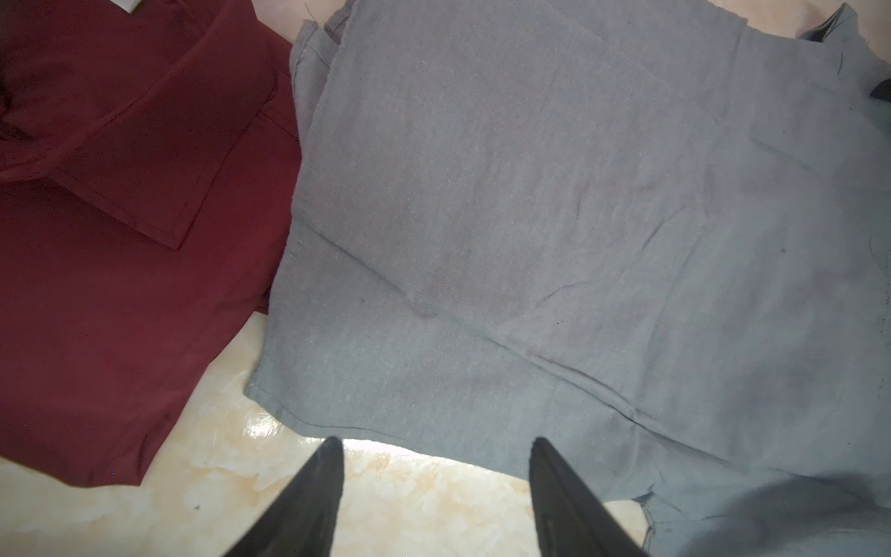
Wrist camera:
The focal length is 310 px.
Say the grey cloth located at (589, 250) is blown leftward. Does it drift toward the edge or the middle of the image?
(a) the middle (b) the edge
a
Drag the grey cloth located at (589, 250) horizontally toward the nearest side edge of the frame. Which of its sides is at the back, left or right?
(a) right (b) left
b
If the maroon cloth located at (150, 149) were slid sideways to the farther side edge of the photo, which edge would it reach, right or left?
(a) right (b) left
a
